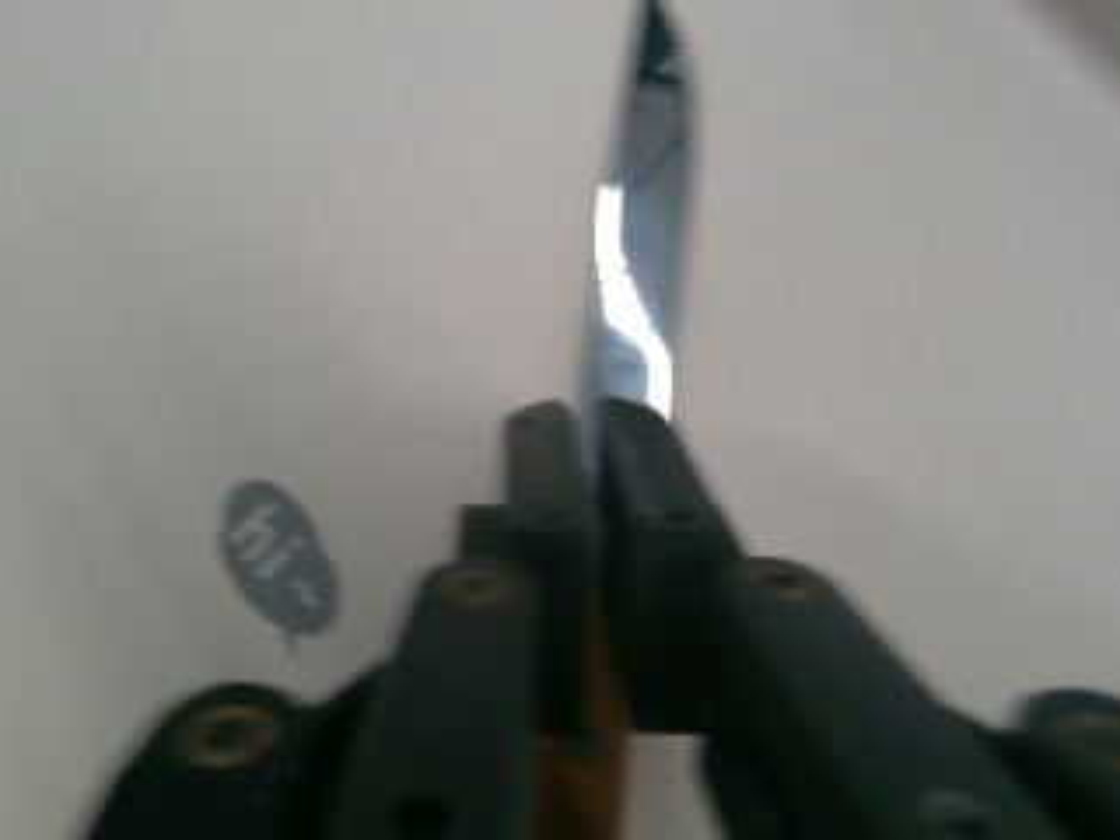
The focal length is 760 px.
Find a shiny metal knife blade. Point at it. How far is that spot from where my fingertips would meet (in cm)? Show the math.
Where the fingertips would meet: pixel (570, 463), depth: about 11.2 cm
Shiny metal knife blade: pixel (642, 190), depth: about 14.9 cm
Forward = object depth - fingertip depth = 14.9 - 11.2 = 3.7 cm
Right of the fingertips: about 1.7 cm
Down from the fingertips: about -5.1 cm
Total distance = sqrt(forward^2 + right^2 + down^2) = sqrt(3.7^2 + 1.7^2 + (-5.1)^2) = 6.5 cm
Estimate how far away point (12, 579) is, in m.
0.152
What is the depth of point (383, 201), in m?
0.158
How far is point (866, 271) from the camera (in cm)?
13.9
